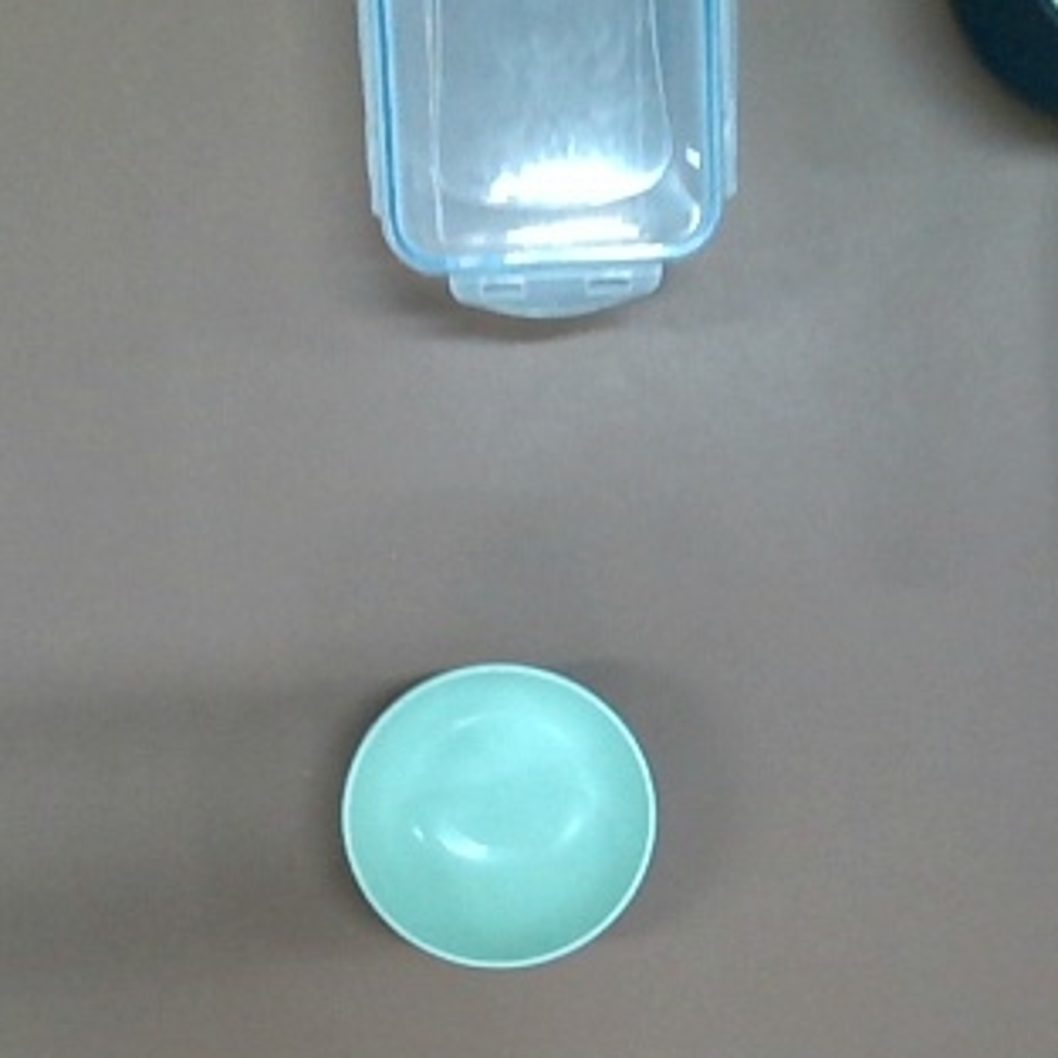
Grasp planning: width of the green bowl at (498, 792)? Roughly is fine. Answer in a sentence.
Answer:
The real-world width of the green bowl at (498, 792) is close to 14 centimeters.
